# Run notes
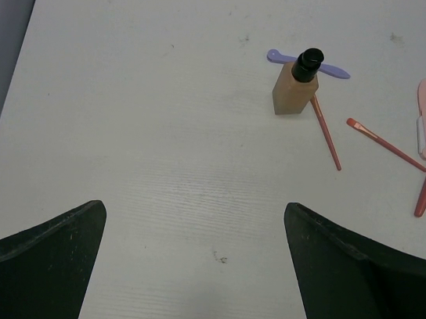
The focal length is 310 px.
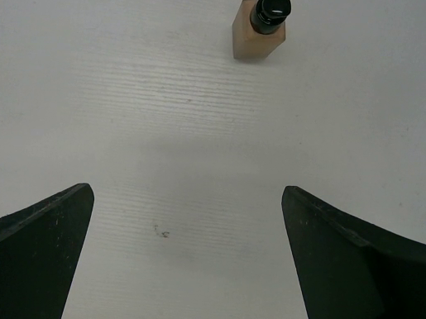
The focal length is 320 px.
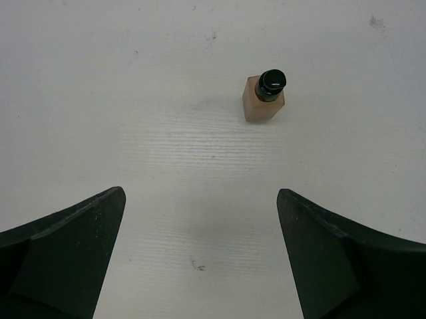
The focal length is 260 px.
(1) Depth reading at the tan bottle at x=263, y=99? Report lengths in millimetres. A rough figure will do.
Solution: 232
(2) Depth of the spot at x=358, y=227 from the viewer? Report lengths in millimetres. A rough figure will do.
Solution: 89
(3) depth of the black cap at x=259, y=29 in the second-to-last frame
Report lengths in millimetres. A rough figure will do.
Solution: 224
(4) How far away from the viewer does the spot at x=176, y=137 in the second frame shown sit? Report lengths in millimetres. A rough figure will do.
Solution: 302
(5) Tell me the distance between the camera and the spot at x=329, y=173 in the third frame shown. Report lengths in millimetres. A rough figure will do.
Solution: 299
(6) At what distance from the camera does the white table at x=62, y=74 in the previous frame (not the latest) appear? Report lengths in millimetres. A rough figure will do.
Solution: 289
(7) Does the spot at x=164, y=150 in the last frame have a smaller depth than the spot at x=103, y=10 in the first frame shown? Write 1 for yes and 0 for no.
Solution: 1
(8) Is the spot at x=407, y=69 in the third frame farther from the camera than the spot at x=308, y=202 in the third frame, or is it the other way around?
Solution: spot at x=407, y=69 in the third frame
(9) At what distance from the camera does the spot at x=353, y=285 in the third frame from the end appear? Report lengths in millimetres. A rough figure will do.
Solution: 80
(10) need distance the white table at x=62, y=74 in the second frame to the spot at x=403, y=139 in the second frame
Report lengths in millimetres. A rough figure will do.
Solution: 329
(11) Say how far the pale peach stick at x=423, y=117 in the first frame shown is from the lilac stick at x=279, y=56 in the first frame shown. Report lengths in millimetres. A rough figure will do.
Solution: 187
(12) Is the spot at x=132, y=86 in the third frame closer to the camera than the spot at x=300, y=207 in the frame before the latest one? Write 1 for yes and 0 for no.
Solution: 0
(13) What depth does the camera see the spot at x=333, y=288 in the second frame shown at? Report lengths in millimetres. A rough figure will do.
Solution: 97
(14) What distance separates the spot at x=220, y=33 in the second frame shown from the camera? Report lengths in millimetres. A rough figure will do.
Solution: 295
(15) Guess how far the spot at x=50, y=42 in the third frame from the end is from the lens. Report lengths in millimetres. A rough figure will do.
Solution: 388
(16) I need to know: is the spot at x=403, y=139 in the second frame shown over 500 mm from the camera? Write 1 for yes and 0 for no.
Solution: 0
